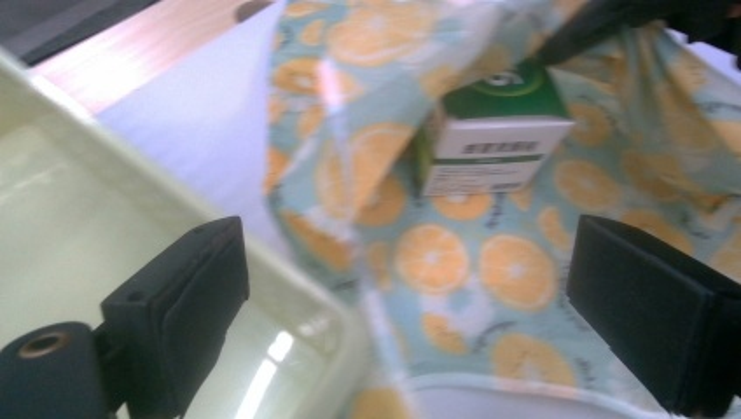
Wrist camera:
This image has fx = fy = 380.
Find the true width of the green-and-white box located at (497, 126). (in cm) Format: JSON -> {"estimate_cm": 9}
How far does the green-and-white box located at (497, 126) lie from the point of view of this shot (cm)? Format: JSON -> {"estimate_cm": 21}
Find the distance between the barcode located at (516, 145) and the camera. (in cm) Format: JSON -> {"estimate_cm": 22}
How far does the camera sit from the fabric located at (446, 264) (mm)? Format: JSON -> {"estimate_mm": 242}
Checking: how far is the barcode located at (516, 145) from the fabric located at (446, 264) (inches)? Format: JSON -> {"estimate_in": 3}
